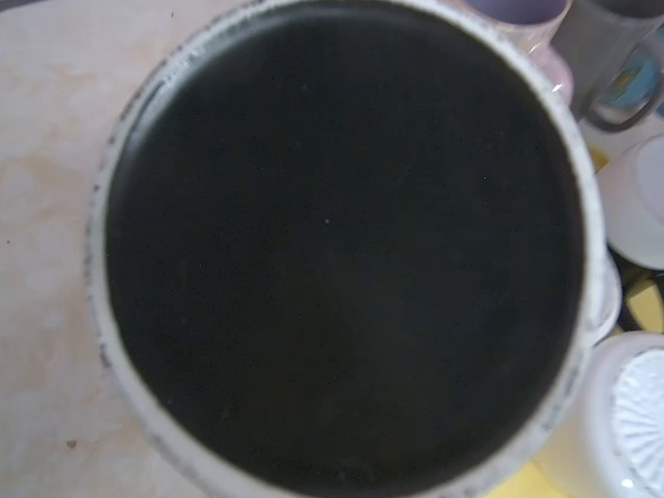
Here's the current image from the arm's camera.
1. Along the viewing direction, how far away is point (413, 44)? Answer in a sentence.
I'd estimate 66 mm.
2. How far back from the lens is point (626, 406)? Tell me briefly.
Roughly 187 mm from the viewpoint.
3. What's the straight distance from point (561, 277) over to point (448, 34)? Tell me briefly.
Close to 41 mm.
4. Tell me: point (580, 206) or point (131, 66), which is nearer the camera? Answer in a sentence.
Pretty sure it's point (580, 206).
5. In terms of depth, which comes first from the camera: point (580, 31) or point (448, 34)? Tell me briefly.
Going with point (448, 34).
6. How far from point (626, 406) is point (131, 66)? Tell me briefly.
About 455 mm apart.
